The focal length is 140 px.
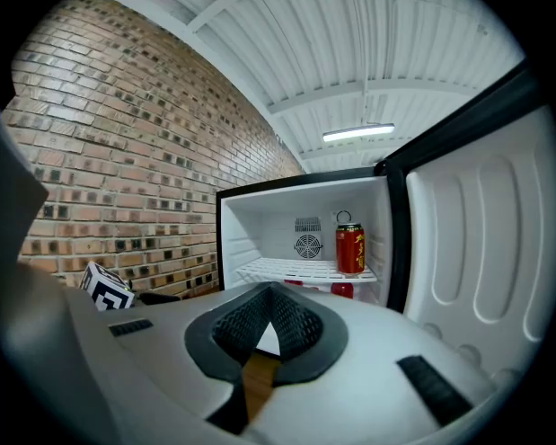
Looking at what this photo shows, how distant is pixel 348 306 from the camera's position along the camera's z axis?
68 millimetres

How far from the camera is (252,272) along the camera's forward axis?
0.343 meters

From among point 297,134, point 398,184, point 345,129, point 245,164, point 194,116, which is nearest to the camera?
point 398,184

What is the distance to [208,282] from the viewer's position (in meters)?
0.731

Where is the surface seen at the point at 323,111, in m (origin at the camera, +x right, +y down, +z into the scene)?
(0.687, -1.638, 1.601)

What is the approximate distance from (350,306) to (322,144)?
10.177 ft

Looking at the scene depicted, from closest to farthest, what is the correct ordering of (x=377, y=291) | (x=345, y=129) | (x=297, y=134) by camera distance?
(x=377, y=291) → (x=345, y=129) → (x=297, y=134)

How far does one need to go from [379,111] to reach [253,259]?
257.9cm

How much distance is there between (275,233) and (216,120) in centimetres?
89.0

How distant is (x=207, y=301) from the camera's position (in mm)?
73

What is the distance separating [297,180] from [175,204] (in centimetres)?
62.7

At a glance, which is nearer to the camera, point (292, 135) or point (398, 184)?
point (398, 184)

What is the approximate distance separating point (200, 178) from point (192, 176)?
0.178 ft

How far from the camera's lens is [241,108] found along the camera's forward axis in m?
0.973

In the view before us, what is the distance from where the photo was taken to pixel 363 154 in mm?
2591

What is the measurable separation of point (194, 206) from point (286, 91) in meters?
1.791

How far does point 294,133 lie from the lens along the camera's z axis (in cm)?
217.2

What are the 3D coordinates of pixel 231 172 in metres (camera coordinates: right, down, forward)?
(-0.342, -0.368, 0.925)

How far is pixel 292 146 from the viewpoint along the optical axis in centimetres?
222.4

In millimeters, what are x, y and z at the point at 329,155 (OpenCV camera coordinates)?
(1170, -1503, 2788)

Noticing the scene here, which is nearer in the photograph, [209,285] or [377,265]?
[377,265]

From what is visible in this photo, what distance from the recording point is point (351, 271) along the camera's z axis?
269 mm
